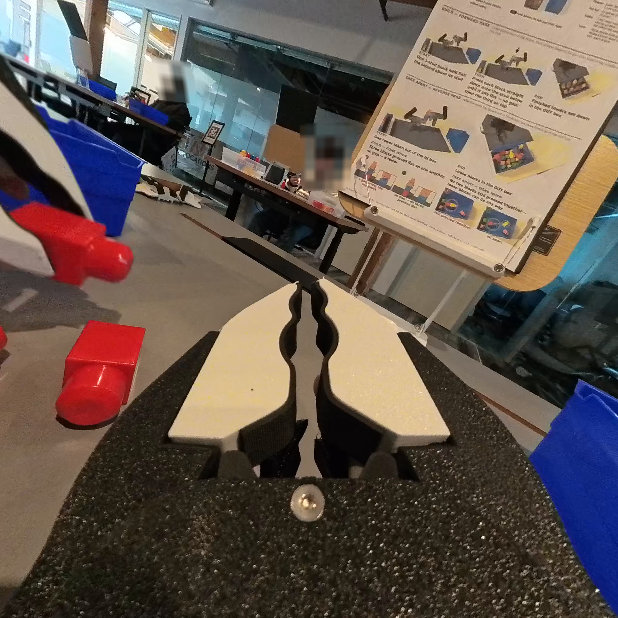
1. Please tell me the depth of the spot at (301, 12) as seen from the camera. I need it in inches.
147.9in.
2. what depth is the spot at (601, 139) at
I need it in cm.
38.1cm.
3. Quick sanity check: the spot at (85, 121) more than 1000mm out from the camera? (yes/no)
Yes.
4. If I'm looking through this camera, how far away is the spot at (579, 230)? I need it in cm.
38.6cm.
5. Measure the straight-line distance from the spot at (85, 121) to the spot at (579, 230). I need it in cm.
447.5cm.
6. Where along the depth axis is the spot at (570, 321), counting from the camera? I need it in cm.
300.4cm.
